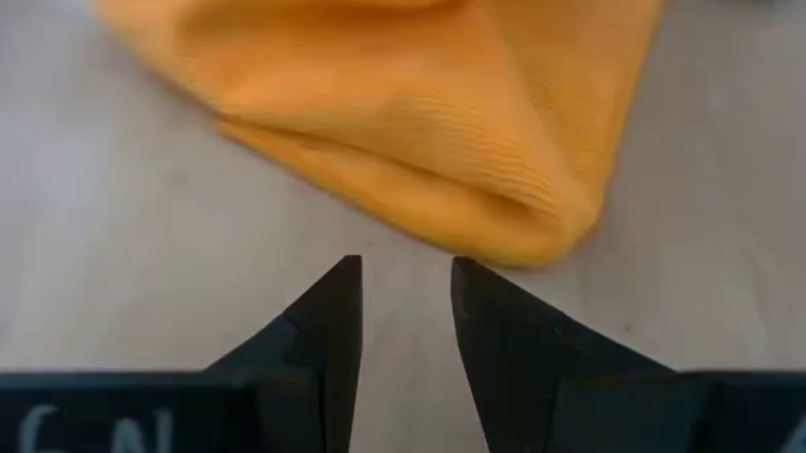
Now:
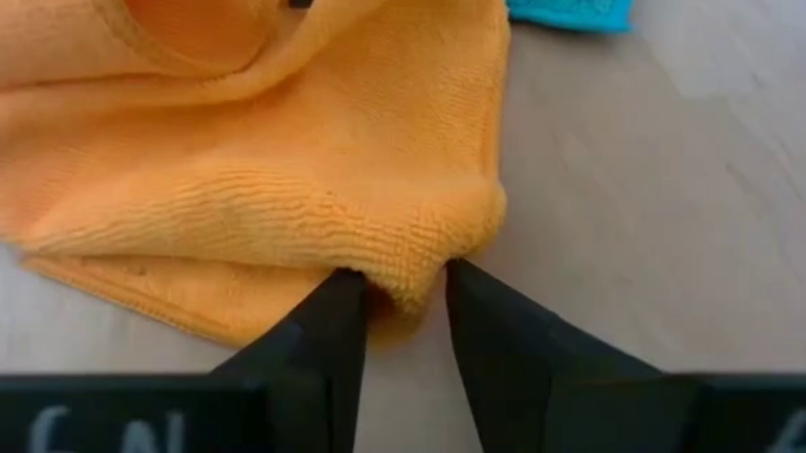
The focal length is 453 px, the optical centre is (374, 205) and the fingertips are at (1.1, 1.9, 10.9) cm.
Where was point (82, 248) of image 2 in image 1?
[268, 121]
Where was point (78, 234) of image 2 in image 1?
[269, 110]
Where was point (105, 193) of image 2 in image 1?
[301, 74]
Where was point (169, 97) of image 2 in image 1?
out of view
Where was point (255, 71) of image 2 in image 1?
out of view
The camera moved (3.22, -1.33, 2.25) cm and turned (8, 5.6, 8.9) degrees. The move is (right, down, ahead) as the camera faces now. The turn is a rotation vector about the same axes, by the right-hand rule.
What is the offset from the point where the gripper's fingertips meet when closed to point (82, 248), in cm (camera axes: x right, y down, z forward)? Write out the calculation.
Same point in image 1: (268, 121)
Lens distortion: small
Corrected for the turn = (268, 121) rotated by (-8, -5.6, -8.9) degrees = (215, 205)
Shift in x = 215 − 82 = 133 px
Pixels from centre = 215 − 374 = -159 px
Depth = (focal length × move right − pixels from centre × move ahead) / shift = (453 × 3.22 − (-159) × 2.25) / 133 = (1458.66 − (-357.75)) / 133 = 1816.41 / 133 = 13.7 cm
Right of the camera ≈ -9.0 cm
Down from the camera ≈ 1.3 cm
From the fingertips = (right, down, depth) − fingertips = (-9.0, 1.3, 13.7) − (1.1, 1.9, 10.9) = (-10.1, -0.6, 2.8) cm
Is that point where the fingertips would close? no
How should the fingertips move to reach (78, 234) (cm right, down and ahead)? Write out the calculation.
Same point in image 1: (269, 110)
Lens distortion: small
Corrected for the turn = (269, 110) rotated by (-8, -5.6, -8.9) degrees = (215, 193)
Shift in x = 215 − 78 = 137 px
Pixels from centre = 215 − 374 = -159 px
Depth = (focal length × move right − pixels from centre × move ahead) / shift = (453 × 3.22 − (-159) × 2.25) / 137 = (1458.66 − (-357.75)) / 137 = 1816.41 / 137 = 13.3 cm
Right of the camera = (x − centre x) × depth / focal length = (78 − 374) × 13.3 / 453 = -8.7 cm
Down from the camera = (y − centre y) × depth / focal length = (234 − 205) × 13.3 / 453 = 0.9 cm
From the fingertips = (right, down, depth) − fingertips = (-8.7, 0.9, 13.3) − (1.1, 1.9, 10.9) = (-9.8, -1.0, 2.4) cm
Is that point where the fingertips would close? no
